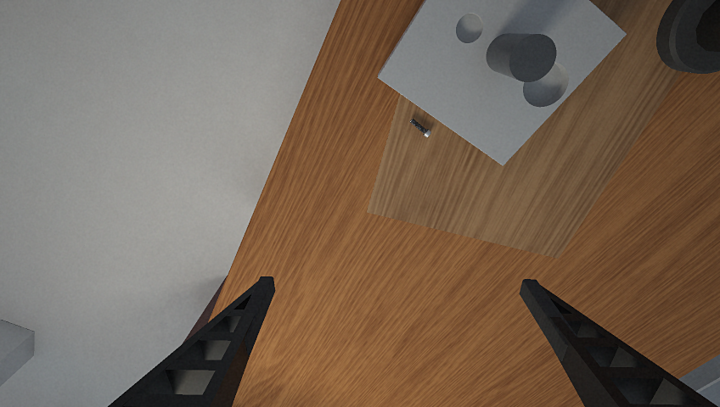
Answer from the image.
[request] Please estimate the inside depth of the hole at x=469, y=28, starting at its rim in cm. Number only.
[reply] 0.7
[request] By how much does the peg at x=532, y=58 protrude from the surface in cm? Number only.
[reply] 6.8
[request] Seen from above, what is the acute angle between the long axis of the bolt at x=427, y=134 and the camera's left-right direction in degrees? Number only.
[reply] 37
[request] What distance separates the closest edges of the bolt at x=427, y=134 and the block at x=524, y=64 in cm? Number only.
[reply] 1.8
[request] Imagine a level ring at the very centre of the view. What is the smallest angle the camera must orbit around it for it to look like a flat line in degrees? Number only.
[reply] 62
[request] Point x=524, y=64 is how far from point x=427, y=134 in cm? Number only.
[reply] 13.9
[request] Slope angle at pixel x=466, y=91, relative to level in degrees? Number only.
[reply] 0
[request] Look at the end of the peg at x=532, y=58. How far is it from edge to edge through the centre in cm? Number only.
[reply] 3.4
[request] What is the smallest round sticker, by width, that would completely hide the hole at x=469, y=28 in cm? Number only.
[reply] 2.5
